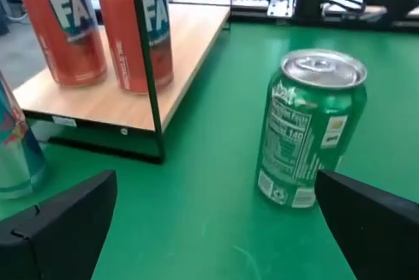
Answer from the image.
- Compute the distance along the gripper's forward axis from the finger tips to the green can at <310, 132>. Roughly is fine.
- 0.08 m
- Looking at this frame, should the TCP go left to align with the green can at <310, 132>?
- nope
